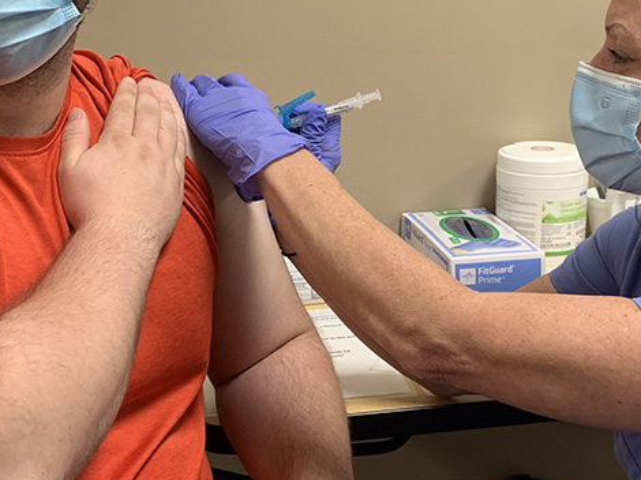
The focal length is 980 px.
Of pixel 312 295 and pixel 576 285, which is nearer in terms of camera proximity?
pixel 576 285

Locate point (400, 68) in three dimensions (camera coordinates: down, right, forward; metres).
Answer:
(-0.36, 0.17, 2.02)

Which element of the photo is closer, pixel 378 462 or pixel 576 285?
pixel 576 285

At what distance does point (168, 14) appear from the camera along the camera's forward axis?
1932mm

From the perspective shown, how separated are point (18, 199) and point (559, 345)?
0.61 metres

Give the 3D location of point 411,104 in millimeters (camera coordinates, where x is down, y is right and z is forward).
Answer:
(-287, 192, 2049)

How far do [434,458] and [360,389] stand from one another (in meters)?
0.85

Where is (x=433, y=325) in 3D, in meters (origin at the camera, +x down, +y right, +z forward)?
(0.10, 0.13, 1.15)

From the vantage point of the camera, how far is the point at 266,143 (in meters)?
1.23

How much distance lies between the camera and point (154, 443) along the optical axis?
1107 millimetres

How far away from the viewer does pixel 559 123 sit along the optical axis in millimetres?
2105

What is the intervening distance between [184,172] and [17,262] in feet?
0.87

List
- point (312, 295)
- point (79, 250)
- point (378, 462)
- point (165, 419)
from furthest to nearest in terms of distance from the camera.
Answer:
1. point (378, 462)
2. point (312, 295)
3. point (165, 419)
4. point (79, 250)

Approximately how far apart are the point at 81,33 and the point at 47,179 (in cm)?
90

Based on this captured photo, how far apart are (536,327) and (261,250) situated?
1.37 ft

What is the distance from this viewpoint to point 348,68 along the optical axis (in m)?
2.01

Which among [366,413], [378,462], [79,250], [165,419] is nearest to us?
[79,250]

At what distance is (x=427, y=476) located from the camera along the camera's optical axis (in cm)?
227

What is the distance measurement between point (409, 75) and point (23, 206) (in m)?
1.14

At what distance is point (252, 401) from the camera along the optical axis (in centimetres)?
135

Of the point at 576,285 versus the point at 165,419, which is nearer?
the point at 165,419

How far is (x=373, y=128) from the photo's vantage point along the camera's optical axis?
6.75 ft

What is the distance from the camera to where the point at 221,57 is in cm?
197
